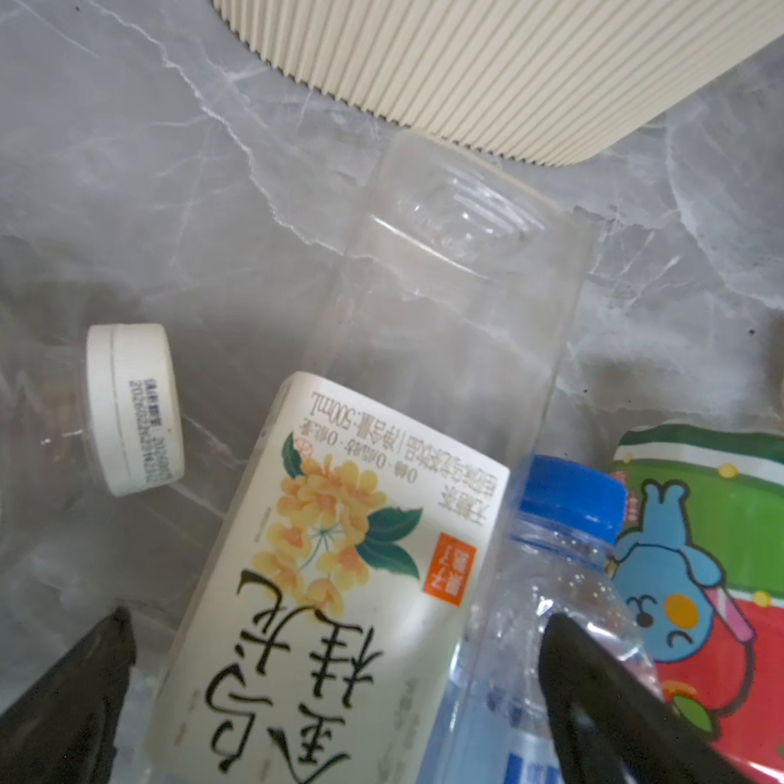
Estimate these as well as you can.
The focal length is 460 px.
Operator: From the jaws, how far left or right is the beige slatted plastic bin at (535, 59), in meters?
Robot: Probably 0.062 meters right.
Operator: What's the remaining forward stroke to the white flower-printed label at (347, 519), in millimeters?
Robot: 16 millimeters.
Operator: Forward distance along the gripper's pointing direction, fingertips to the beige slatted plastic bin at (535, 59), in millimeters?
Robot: Around 107 millimeters to go.
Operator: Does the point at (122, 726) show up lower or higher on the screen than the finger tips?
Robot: In the shot, the point at (122, 726) appears lower than the finger tips.
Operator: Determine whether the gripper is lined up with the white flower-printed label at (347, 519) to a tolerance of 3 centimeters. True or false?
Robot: true
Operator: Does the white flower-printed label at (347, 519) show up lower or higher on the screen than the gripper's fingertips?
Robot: In the camera image, the white flower-printed label at (347, 519) appears higher than the gripper's fingertips.
